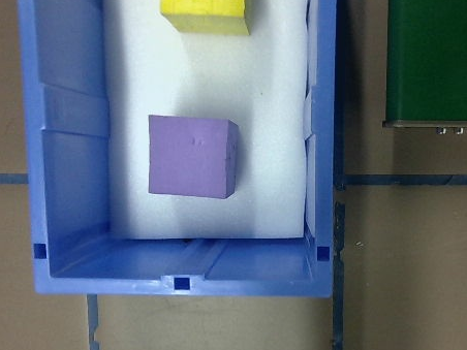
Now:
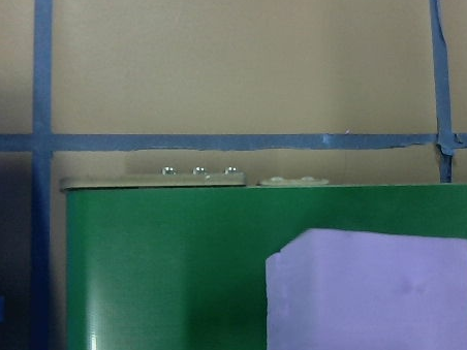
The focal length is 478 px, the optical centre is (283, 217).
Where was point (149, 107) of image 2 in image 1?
out of view
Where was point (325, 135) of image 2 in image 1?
out of view
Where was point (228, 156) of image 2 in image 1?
out of view
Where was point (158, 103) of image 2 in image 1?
out of view
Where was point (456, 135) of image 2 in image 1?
out of view
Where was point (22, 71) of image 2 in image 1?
out of view
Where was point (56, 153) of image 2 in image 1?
out of view
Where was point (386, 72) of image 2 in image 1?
out of view
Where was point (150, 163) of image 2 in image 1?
out of view
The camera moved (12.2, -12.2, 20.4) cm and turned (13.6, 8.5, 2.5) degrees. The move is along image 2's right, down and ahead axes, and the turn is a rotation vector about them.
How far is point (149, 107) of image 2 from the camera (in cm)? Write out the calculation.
Match in image 1: out of view, so can't triangulate
Depth by eye ≈ 28.1 cm
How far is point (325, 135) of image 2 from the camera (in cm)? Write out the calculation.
Match in image 1: out of view, so can't triangulate
Depth by eye ≈ 29.3 cm
